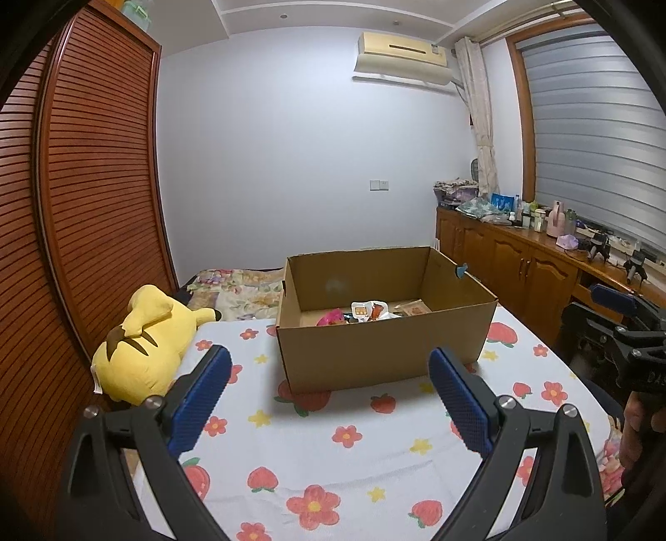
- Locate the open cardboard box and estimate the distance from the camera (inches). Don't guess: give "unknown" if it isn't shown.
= <374, 354>, 12 inches
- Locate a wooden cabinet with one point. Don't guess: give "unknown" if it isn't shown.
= <520, 266>
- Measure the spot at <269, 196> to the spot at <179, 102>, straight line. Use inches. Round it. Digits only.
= 50
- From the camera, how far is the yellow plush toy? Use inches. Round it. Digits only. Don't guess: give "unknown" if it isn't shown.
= 21
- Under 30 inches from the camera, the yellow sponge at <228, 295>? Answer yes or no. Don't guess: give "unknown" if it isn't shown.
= unknown
